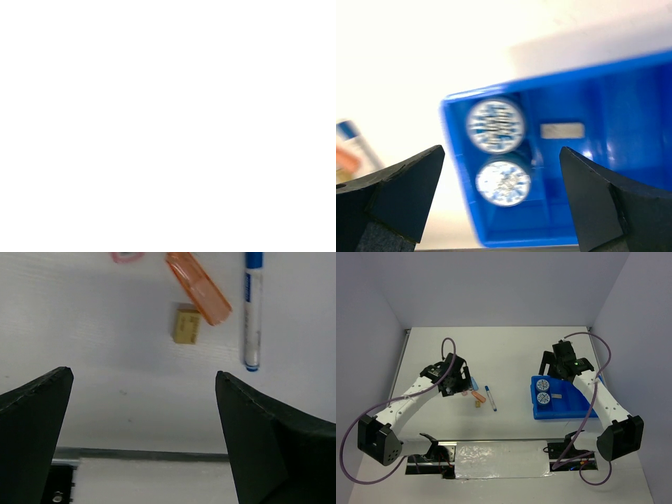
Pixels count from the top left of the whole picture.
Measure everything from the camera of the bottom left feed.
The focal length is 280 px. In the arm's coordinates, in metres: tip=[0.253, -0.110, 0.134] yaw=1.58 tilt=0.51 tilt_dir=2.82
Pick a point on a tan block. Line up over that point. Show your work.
Tan block: at (187, 324)
Spot straight below the gripper: (124, 311)
Offset right in the image ≈ 0.059 m
Offset up in the image ≈ -0.012 m
Image right, in the arm's axes = (cos(yaw), sin(yaw)) = (cos(1.58), sin(1.58)) = (-0.009, 1.000)
Image up, in the arm's axes = (-sin(yaw), cos(yaw)) = (-1.000, -0.009)
Move = offset right · image right + offset up · image up = 0.059 · (-0.009, 1.000) + (-0.012) · (-1.000, -0.009) = (0.011, 0.059) m
Target = tip + move = (0.253, -0.110) + (0.011, 0.059) = (0.264, -0.051) m
Length of the move = √(0.011² + 0.059²) = 0.060 m
Lined up before moving (within 0.02 m)? 0.060 ≥ 0.02, so no
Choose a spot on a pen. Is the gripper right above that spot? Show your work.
Pen: at (252, 300)
Spot straight below the gripper: (124, 311)
Offset right in the image ≈ 0.123 m
Offset up in the image ≈ 0.010 m
Image right, in the arm's axes = (cos(yaw), sin(yaw)) = (cos(1.58), sin(1.58)) = (-0.009, 1.000)
Image up, in the arm's axes = (-sin(yaw), cos(yaw)) = (-1.000, -0.009)
Move = offset right · image right + offset up · image up = 0.123 · (-0.009, 1.000) + 0.010 · (-1.000, -0.009) = (-0.011, 0.123) m
Target = tip + move = (0.253, -0.110) + (-0.011, 0.123) = (0.242, 0.013) m
Length of the move = √((-0.011)² + 0.123²) = 0.123 m
Lined up (within 0.02 m)? 0.123 ≥ 0.02, so no
